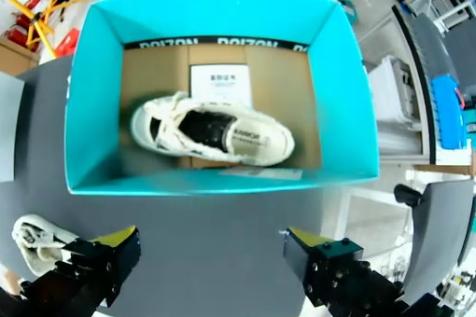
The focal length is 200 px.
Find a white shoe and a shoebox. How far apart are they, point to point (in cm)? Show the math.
White shoe: pixel (179, 125), depth ≈ 27.9 cm
Shoebox: pixel (133, 58), depth ≈ 33.5 cm
Difference across the image ≈ 19.1 cm
Depth difference = 33.5 - 27.9 = 5.6 cm
Total distance = √(difference across the image² + depth difference²) = √(19.1² + 5.6²) = 19.9 cm
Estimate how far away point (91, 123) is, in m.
0.245
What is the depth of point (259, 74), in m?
0.340
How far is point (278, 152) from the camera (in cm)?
30.3
